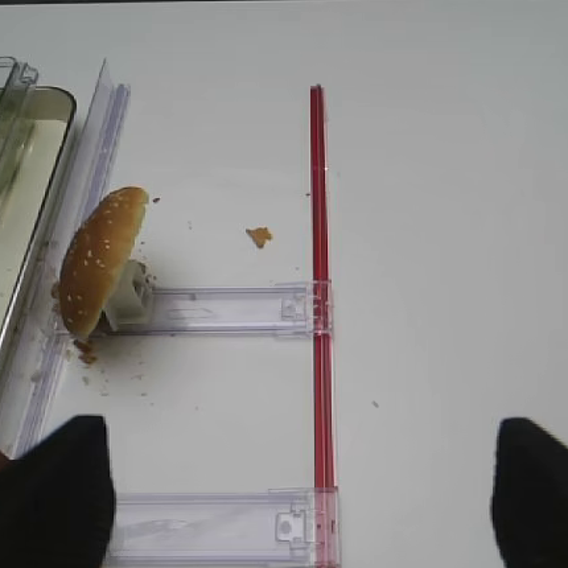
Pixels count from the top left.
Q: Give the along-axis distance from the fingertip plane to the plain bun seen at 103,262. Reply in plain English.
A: Around 9 in forward.
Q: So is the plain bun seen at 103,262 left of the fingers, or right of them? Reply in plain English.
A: Left, no doubt.
